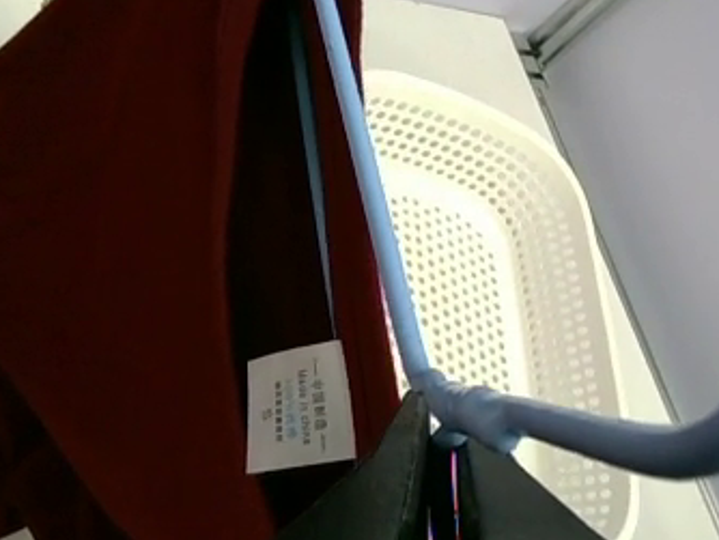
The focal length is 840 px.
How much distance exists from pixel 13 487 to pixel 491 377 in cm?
35.9

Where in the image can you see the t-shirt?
[91, 218]

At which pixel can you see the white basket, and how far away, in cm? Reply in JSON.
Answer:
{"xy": [487, 248], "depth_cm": 71.0}

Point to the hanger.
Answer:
[498,416]

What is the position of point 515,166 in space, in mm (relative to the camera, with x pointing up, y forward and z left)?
(85, 689, -130)

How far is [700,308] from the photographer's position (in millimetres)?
799

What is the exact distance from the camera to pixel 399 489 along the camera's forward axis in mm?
98

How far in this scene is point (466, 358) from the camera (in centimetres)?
64.4

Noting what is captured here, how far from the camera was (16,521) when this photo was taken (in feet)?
1.365

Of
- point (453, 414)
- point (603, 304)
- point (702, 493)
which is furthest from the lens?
point (702, 493)

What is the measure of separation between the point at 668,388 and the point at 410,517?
808 mm

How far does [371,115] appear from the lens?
2.076ft

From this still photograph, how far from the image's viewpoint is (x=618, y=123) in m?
0.868

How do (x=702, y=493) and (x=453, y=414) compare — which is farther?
(x=702, y=493)

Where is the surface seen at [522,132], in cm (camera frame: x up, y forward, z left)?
(11.0, 66.8, -13.1)

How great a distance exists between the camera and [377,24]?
0.773 metres

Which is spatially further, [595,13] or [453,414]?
[595,13]

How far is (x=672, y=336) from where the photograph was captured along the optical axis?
825 millimetres

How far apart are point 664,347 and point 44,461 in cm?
63.1

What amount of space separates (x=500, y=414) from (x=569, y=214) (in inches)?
22.56
